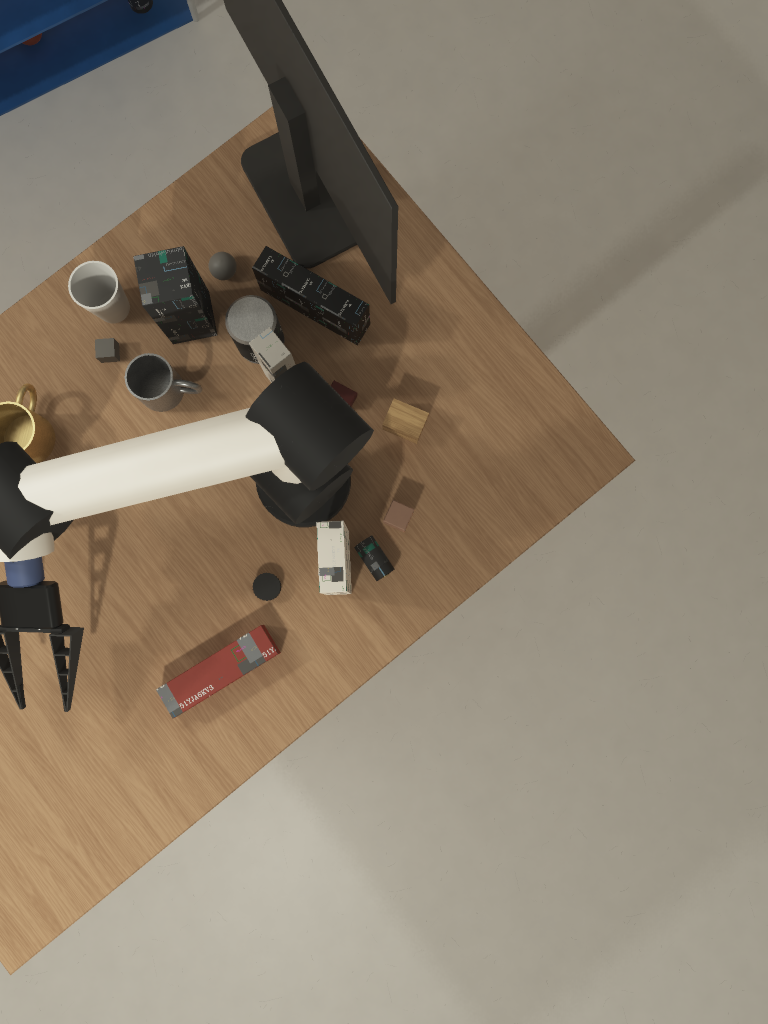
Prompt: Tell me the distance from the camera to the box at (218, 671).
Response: 1.36 m

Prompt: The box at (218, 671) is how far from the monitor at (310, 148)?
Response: 0.75 m

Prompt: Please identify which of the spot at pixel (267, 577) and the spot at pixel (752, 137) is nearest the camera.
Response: the spot at pixel (267, 577)

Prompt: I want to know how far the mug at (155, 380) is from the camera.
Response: 1.44 m

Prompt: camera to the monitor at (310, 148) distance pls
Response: 1.28 m

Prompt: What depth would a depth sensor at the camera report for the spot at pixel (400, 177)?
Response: 2.30 m

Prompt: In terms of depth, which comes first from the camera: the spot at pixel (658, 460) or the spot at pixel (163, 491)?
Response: the spot at pixel (163, 491)

